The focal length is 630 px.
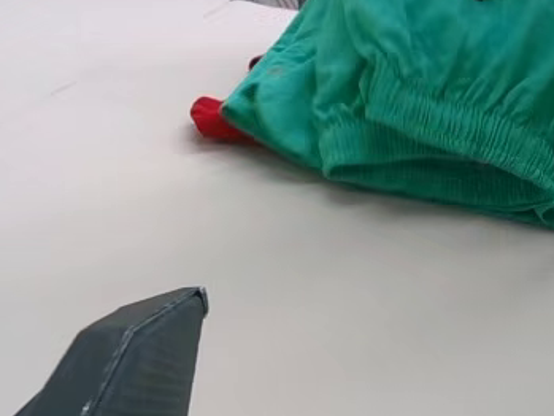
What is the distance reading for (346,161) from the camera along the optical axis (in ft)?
1.120

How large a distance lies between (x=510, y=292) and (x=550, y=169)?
0.086 m

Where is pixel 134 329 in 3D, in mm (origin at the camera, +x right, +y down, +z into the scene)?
(-17, 15, 77)

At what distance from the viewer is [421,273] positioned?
11.31 inches

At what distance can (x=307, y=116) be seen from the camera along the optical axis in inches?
14.37

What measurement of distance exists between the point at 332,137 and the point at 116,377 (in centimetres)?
28.6

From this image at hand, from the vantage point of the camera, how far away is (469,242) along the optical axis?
12.35 inches

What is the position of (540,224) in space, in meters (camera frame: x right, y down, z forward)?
(0.148, 0.009, 0.337)

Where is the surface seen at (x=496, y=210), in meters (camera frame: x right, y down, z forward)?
(0.124, 0.001, 0.342)

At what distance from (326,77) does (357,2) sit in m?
0.044

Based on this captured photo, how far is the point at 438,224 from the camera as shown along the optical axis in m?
0.327

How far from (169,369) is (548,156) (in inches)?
11.66

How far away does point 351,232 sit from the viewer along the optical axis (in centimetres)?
31.5

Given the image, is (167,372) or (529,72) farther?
(529,72)

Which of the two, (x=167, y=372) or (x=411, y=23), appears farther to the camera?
(x=411, y=23)

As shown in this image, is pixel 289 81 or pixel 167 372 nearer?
pixel 167 372

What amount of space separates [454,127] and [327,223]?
8.4cm

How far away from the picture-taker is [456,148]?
1.053ft

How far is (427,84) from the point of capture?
326 mm

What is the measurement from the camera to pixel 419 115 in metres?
0.323

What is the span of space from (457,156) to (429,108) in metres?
0.032
